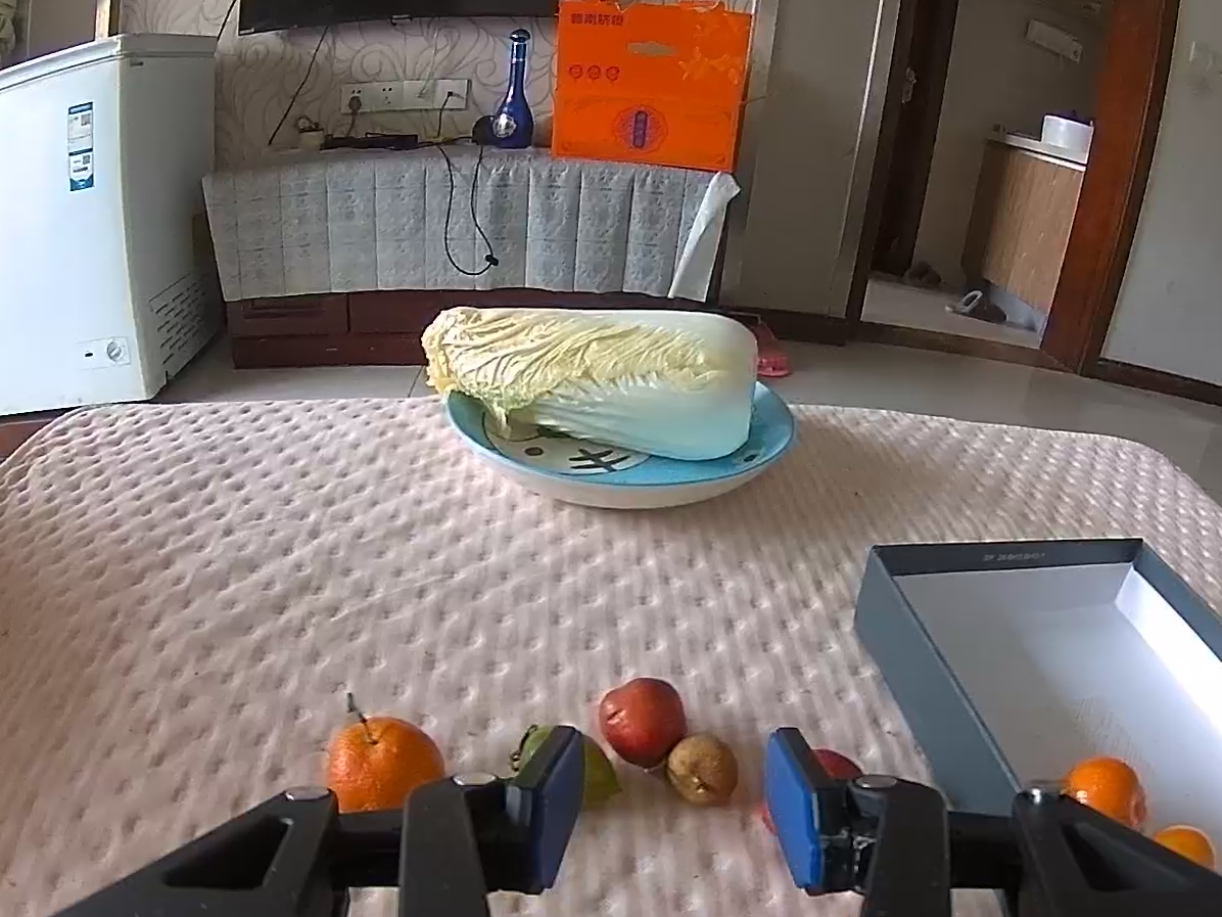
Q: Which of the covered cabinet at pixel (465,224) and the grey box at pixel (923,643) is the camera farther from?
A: covered cabinet
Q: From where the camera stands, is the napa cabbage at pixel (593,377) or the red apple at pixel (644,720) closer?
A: red apple
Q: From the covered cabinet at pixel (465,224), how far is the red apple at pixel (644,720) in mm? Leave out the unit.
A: 1556
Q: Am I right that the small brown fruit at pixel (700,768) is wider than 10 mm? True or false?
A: true
